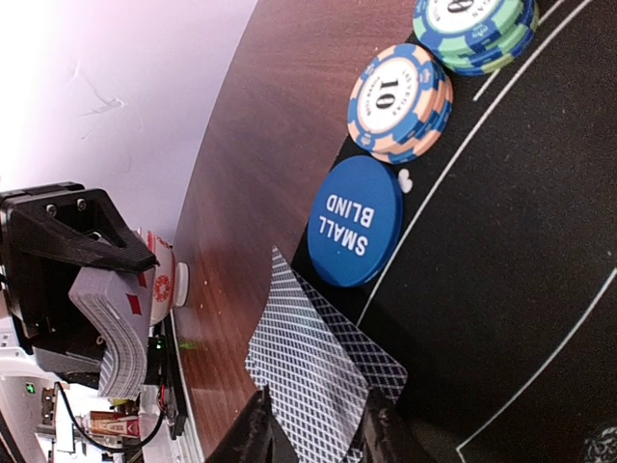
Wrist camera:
<question>Which has the larger depth value, the spot at pixel 501,364 or the spot at pixel 28,225?</question>
<answer>The spot at pixel 28,225 is further.</answer>
<question>Which one's further back, the spot at pixel 447,278 or the spot at pixel 223,197?</question>
<answer>It would be the spot at pixel 223,197.</answer>
<question>As seen in the photo, which lies farther from the camera: the spot at pixel 481,154 or the spot at pixel 141,264?</question>
<answer>The spot at pixel 141,264 is more distant.</answer>
<question>What's the camera depth reading for the spot at pixel 317,323?</question>
<answer>Somewhere near 0.115 metres.</answer>
